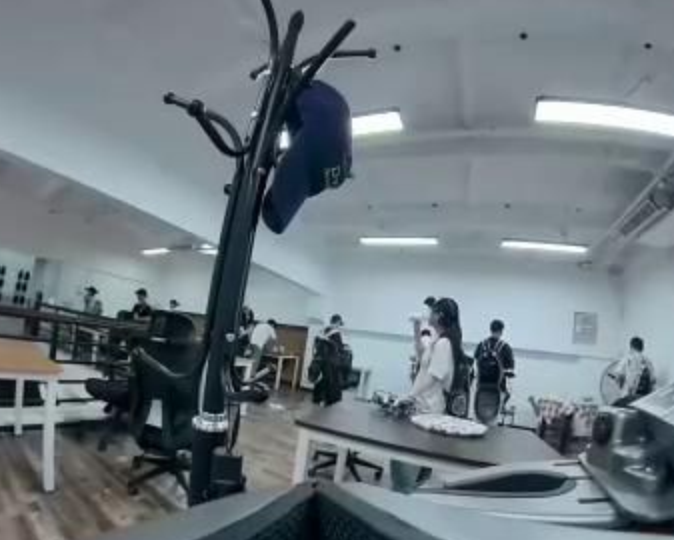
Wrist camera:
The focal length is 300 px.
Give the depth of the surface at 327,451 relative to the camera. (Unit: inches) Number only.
94.5
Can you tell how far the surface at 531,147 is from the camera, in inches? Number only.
122.7
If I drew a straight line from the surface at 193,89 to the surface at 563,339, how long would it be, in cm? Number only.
617.7
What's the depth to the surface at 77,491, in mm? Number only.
1080
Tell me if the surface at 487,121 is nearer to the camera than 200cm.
no
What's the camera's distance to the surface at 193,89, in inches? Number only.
106.3
